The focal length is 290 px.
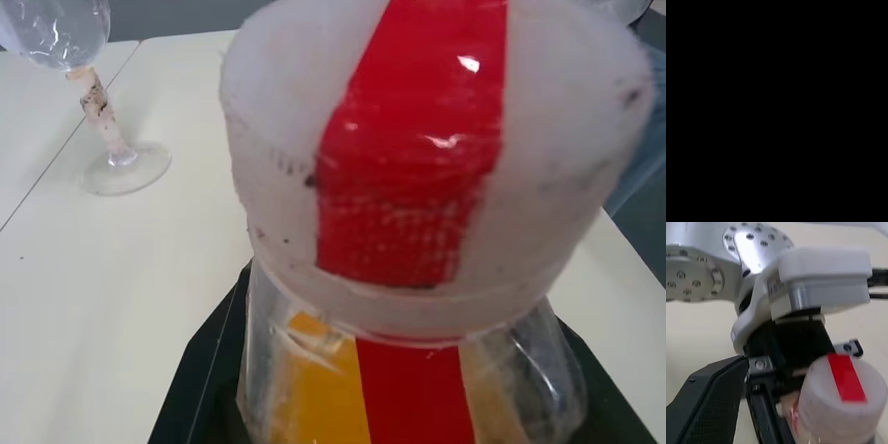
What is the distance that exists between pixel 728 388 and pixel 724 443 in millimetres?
15

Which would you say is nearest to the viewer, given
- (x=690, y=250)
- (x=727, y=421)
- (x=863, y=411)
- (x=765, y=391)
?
(x=727, y=421)

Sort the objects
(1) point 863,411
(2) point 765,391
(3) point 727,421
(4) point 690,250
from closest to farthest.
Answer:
1. (3) point 727,421
2. (1) point 863,411
3. (2) point 765,391
4. (4) point 690,250

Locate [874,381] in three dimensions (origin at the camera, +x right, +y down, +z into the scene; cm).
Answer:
(4.5, 2.3, 12.7)

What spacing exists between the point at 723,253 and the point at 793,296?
11.0cm

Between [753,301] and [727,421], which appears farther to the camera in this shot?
[753,301]

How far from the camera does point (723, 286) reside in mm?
229

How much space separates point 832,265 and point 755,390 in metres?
0.079

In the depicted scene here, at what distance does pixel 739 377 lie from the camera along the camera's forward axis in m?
0.097

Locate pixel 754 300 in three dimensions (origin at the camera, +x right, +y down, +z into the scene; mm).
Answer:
(-13, -18, 170)

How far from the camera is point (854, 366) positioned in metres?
0.134

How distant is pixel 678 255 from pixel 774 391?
0.122 meters

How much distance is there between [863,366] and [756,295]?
0.072 meters

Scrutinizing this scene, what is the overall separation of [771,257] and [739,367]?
14.4cm

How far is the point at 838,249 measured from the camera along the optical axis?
0.126 meters

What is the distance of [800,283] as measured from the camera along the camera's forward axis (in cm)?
12.4

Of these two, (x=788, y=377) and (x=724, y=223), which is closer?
(x=788, y=377)

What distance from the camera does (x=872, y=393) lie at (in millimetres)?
122

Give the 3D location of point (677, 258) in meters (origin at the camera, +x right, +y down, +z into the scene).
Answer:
(-0.069, -0.052, 0.212)

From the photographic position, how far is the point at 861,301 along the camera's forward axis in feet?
0.423

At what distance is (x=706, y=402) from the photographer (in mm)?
71

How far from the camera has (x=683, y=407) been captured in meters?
0.069
